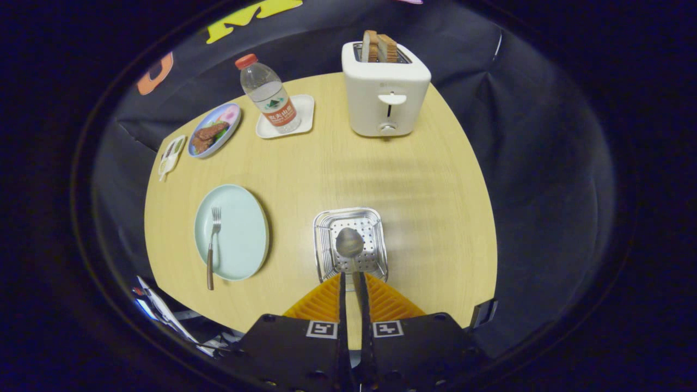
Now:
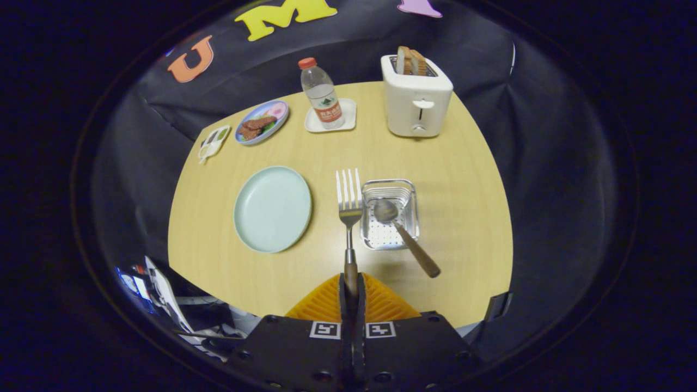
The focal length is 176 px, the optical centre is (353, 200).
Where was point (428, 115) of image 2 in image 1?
[398, 111]
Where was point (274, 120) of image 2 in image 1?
[226, 126]
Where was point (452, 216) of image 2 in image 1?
[429, 228]
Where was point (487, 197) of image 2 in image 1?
[468, 203]
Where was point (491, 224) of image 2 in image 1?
[473, 231]
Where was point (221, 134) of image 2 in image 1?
[177, 146]
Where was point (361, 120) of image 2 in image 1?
[320, 119]
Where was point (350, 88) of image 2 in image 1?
[308, 82]
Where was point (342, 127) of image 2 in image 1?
[297, 129]
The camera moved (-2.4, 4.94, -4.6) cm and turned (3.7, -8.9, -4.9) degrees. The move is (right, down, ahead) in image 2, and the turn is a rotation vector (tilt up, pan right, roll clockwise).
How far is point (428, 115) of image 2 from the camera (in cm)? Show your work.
Match in image 1: (398, 111)
Lens distortion: too large to triangulate
Depth by eye ≈ 27.3 cm
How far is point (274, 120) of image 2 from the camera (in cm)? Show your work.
Match in image 1: (226, 126)
Lens distortion: too large to triangulate
Depth by eye ≈ 44.8 cm
